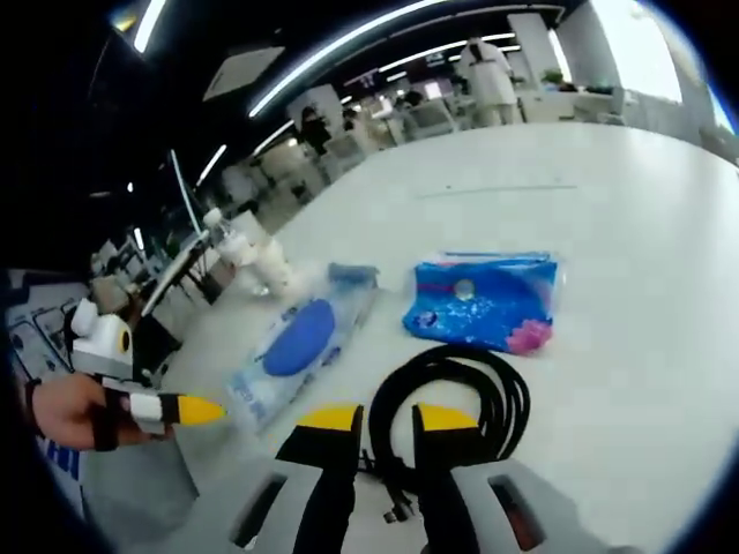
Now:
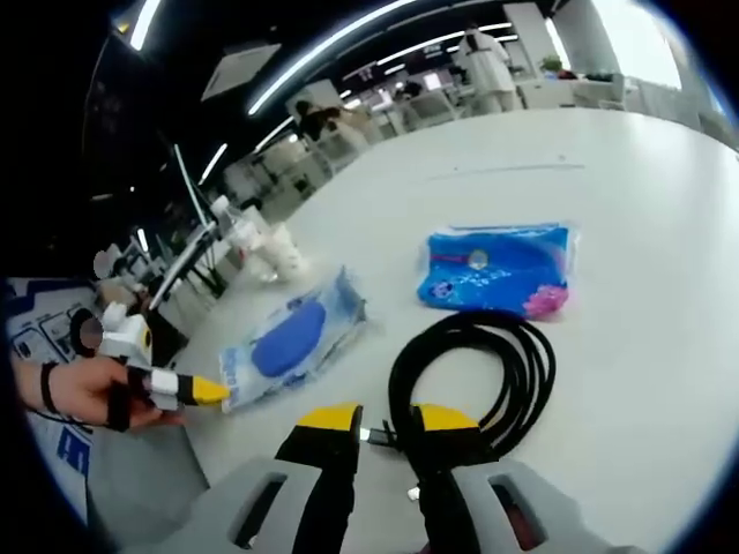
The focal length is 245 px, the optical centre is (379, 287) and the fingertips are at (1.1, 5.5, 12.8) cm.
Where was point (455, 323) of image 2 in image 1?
[436, 356]
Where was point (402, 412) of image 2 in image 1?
[382, 441]
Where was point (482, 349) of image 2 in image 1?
[461, 382]
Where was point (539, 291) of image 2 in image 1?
[524, 326]
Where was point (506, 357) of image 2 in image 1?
[483, 391]
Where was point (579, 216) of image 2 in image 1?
[570, 241]
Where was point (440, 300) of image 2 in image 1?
[424, 330]
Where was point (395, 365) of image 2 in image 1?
[376, 395]
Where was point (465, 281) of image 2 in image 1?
[451, 311]
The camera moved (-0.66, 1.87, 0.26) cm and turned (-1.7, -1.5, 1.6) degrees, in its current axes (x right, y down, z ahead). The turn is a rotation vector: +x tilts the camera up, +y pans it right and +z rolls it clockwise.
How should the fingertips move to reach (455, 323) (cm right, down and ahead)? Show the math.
Same point in image 1: (436, 356)
Lens distortion: small
Without the rotation = (436, 356) rotated by (1.7, 1.5, -1.6) degrees = (444, 347)
Parallax in y = 347 - 323 = 24 px
Pixels from centre = 347 - 287 = 60 px
Depth = (focal length * move down - pixels from centre * move ahead) / parallax = (245 * 1.87 - 60 * 0.26) / 24 = (458.15 - 15.6) / 24 = 442.55 / 24 = 18.4 cm
Right of the camera ~ 5.9 cm
Down from the camera ~ 2.9 cm
Offset = (right, down, depth) - fingertips = (5.9, 2.9, 18.4) - (1.1, 5.5, 12.8) = (4.8, -2.6, 5.6) cm
Is that point where the fingertips would close? no
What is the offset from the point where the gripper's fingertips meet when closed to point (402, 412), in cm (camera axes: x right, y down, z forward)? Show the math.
Same point in image 1: (382, 441)
Lens distortion: too large to triangulate
Estimated depth ~ 14.3 cm
Right of the camera ~ 1.5 cm
Down from the camera ~ 8.1 cm
Offset = (right, down, depth) - fingertips = (1.5, 8.1, 14.3) - (1.1, 5.5, 12.8) = (0.4, 2.6, 1.5) cm
Is that point where the fingertips would close? no
